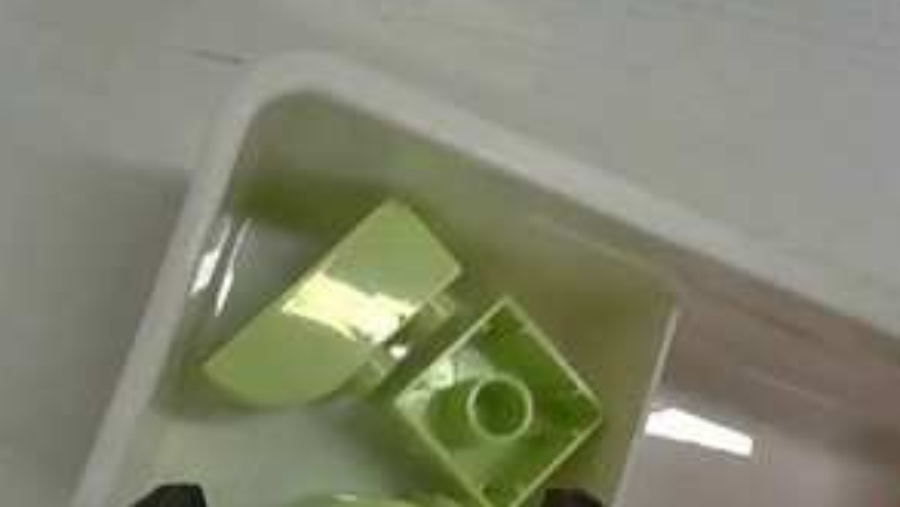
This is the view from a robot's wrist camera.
**Let's figure out how wide the lime green lego at (x=379, y=287) is.**
2.3 centimetres

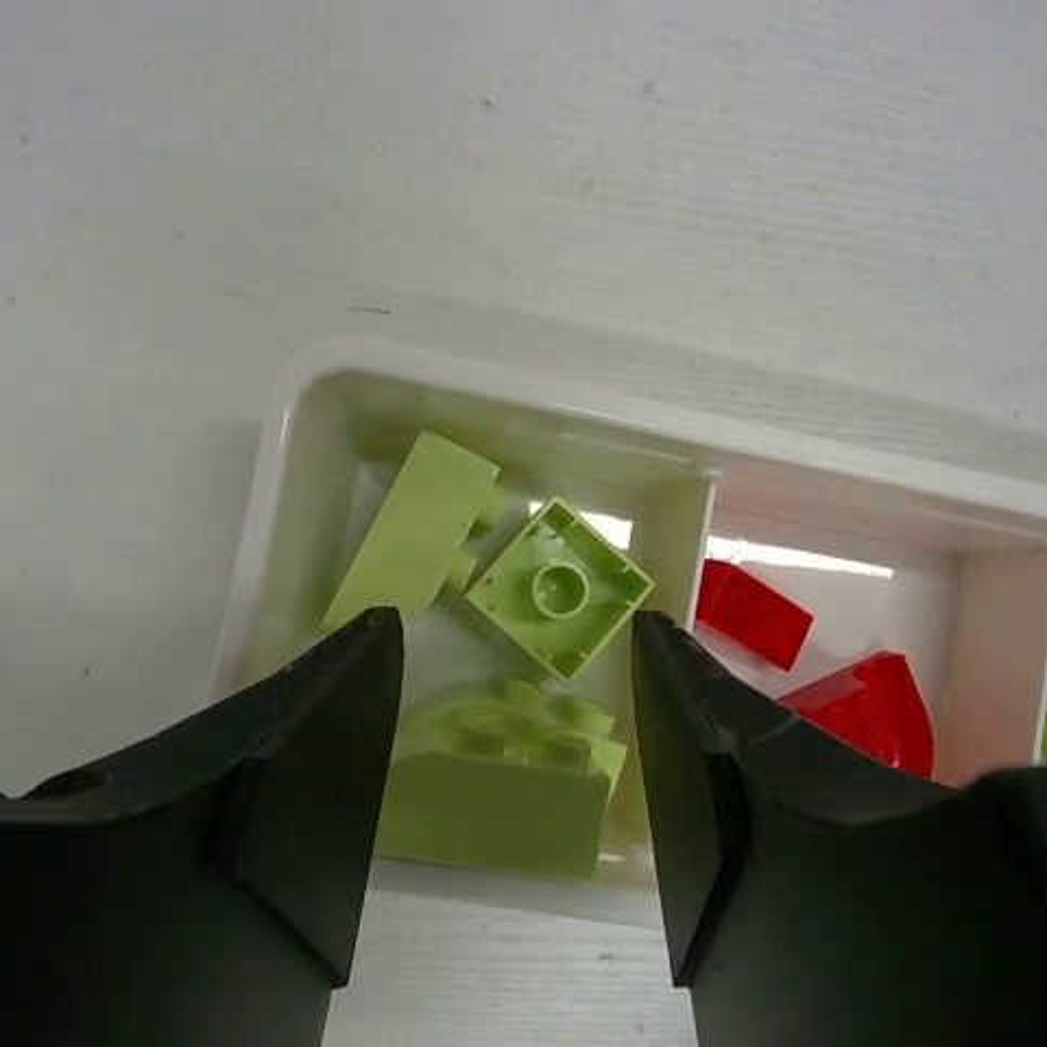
**Let's figure out how wide the green lego at (x=559, y=590) is.**
3.1 centimetres

